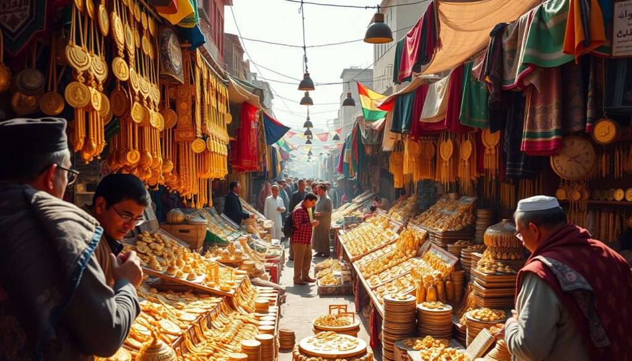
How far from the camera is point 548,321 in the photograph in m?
1.92

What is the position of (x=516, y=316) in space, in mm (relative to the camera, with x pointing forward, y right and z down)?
(2143, 888, 601)

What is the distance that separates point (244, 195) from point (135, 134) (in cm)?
989

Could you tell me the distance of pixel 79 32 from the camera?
209 cm

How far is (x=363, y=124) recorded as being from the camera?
35.5 ft

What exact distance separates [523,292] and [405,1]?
672 inches

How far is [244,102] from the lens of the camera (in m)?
6.57

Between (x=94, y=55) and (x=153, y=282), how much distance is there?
7.28 ft

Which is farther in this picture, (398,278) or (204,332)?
(398,278)

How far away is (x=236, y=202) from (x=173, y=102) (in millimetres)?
5482

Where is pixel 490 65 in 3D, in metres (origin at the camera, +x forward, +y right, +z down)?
(3.54, 1.27, -0.84)

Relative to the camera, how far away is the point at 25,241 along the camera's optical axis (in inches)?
44.3

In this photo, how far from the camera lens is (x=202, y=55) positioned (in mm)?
3910

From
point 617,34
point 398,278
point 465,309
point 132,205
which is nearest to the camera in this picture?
point 132,205

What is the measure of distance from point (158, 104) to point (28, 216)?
187 centimetres

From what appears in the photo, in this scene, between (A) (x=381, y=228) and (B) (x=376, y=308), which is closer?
(B) (x=376, y=308)

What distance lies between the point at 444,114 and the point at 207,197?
257cm

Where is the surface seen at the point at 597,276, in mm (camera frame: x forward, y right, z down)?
(1944, 1128, 386)

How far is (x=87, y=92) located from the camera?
206cm

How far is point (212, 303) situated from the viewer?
12.4 ft

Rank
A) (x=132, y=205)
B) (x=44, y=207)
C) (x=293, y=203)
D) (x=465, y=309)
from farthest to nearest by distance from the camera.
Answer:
(x=293, y=203) > (x=465, y=309) > (x=132, y=205) > (x=44, y=207)

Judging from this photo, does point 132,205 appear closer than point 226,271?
Yes

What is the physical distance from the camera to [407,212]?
795 centimetres
